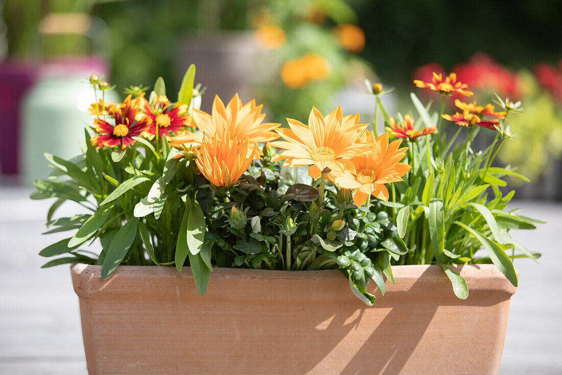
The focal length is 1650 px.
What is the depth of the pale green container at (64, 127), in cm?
405.4
